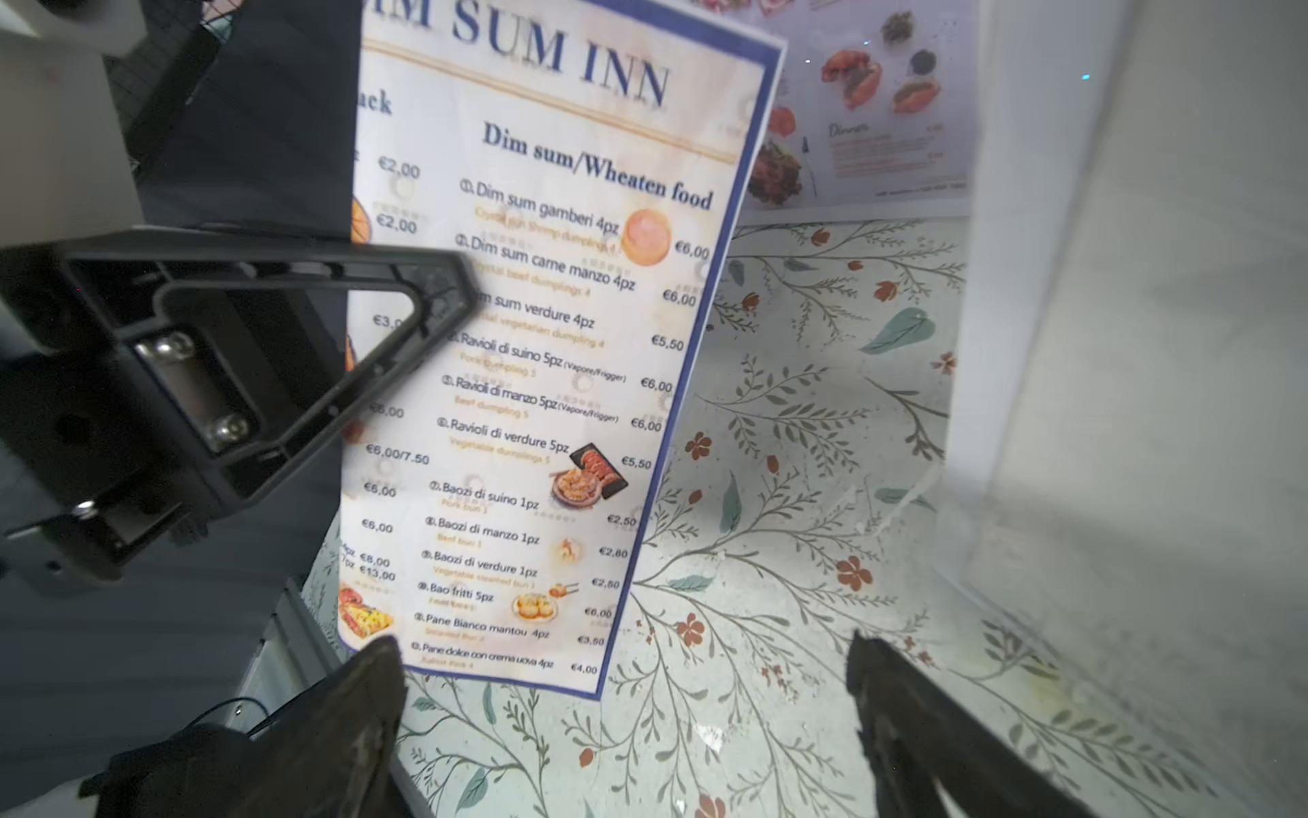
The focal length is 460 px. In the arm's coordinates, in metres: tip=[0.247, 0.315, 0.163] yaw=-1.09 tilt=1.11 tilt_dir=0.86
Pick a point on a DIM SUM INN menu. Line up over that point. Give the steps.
DIM SUM INN menu: pixel (561, 126)
Going straight down, the gripper lands at: (841, 674)
Offset right in the picture ≈ 0.008 m (measured parallel to the ground, though from here the point appears left of the landing spot)
Offset up in the picture ≈ 0.111 m
Picture right, in the arm's axes = (cos(yaw), sin(yaw)) = (cos(-1.09), sin(-1.09)) = (0.462, -0.887)
Picture up, in the arm's axes = (-sin(yaw), cos(yaw)) = (0.887, 0.462)
Move = offset right * picture right + offset up * picture up = 0.008 * (0.462, -0.887) + 0.111 * (0.887, 0.462) = (0.102, 0.044) m
New position = tip + move = (0.247, 0.315) + (0.102, 0.044) = (0.349, 0.359) m
Distance to move = sqrt(0.102^2 + 0.044^2) = 0.111 m
Already lined up (within 0.02 m)? 0.111 >= 0.02, so no
